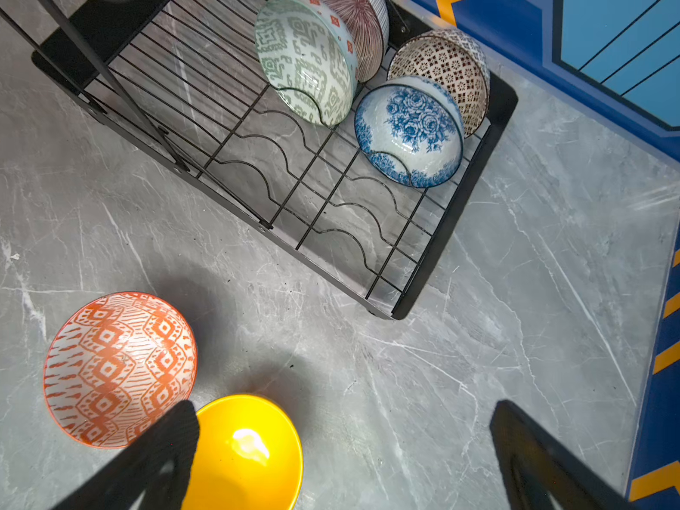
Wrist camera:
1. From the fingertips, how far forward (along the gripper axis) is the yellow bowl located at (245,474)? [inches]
approximately 3.8 in
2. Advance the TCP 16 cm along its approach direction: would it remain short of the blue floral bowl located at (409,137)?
yes
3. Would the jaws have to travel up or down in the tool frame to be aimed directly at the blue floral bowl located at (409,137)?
up
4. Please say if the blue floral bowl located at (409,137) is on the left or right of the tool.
right
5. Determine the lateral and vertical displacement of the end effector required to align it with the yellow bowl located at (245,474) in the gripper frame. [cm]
left 9.6 cm and down 21.6 cm
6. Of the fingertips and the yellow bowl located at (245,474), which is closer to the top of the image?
the fingertips
